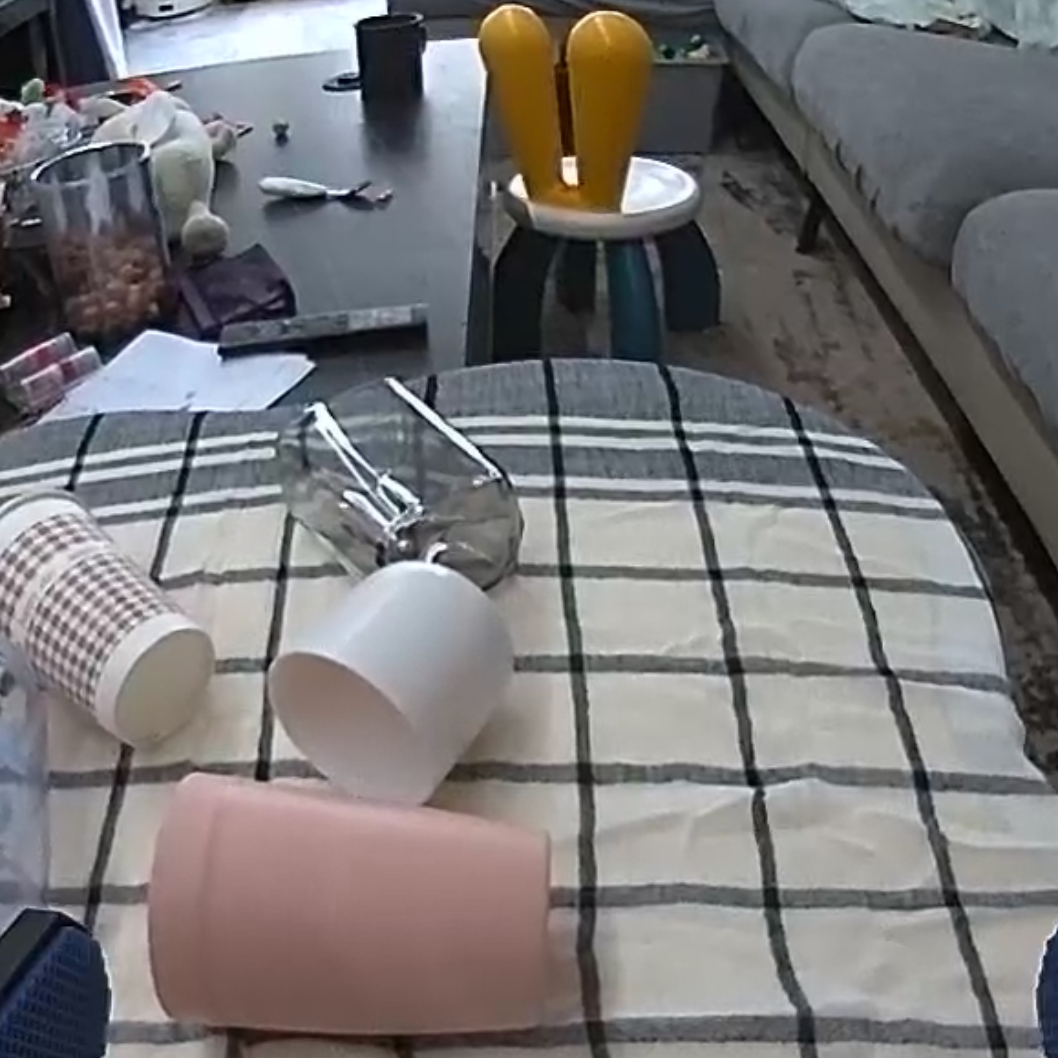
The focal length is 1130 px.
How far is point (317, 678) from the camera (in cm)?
35.6
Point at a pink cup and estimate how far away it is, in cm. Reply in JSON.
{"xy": [296, 910], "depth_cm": 28.1}
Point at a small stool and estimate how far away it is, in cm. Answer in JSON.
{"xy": [662, 194], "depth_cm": 142.5}
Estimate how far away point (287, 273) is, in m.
0.919
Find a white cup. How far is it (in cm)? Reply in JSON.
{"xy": [397, 680], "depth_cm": 34.7}
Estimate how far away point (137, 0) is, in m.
3.936
